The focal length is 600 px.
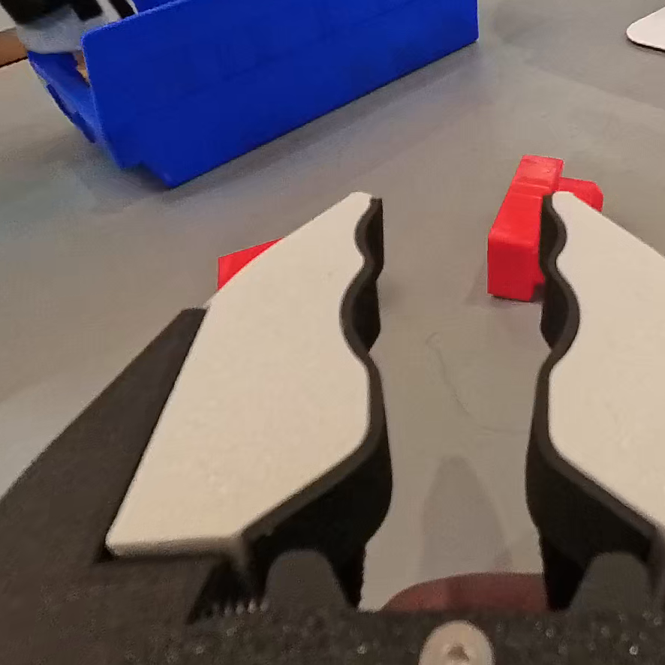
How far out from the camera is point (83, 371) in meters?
0.297

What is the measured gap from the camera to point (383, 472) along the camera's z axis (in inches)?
3.14

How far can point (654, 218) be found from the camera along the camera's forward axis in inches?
9.87

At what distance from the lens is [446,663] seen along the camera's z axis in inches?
2.16

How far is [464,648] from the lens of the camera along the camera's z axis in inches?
2.14

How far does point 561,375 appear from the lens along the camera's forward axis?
7.8 cm

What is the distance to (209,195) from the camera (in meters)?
0.382

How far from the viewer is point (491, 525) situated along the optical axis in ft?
0.608
